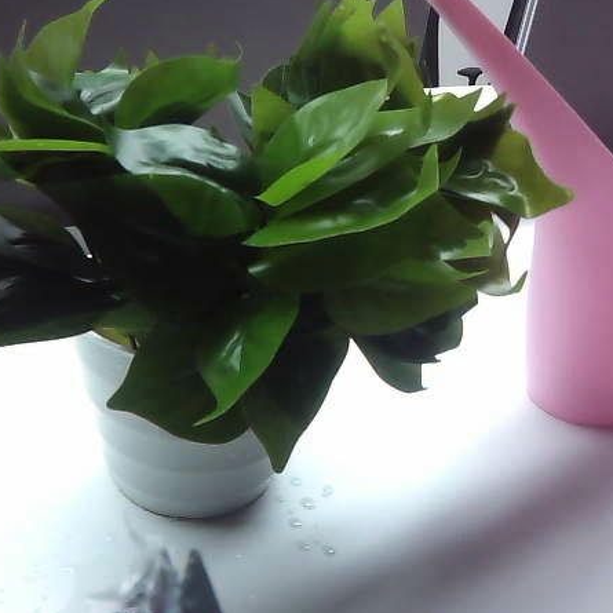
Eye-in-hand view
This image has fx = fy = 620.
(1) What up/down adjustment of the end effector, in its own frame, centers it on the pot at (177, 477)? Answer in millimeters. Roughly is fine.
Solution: 175 millimetres down.
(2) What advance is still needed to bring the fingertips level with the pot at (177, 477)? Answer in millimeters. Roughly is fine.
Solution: 210 millimetres.
